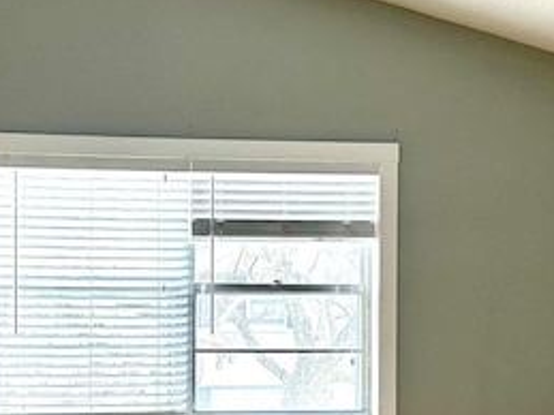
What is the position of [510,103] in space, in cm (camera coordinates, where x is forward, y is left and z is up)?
(499, -104, 46)

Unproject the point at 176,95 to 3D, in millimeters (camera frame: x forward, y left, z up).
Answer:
(4634, 433, 477)

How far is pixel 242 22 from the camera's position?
4.74 metres

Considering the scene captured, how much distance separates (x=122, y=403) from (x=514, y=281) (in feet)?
6.04

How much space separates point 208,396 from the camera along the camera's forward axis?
4604 mm

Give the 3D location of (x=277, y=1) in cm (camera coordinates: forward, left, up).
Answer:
(479, 1, 89)

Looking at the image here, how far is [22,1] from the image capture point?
4515 mm

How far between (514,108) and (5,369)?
2537 mm

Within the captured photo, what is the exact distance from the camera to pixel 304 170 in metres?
4.74

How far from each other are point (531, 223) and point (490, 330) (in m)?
0.52

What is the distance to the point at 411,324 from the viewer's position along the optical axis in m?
4.79

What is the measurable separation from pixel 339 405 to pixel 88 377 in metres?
1.13

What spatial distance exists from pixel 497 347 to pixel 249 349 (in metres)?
1.12

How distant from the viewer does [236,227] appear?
4654mm

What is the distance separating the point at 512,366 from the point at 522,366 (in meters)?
0.05

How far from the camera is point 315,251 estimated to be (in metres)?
4.76

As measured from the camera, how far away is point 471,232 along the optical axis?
4.89 meters

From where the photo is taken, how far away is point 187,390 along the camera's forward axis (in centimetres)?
455
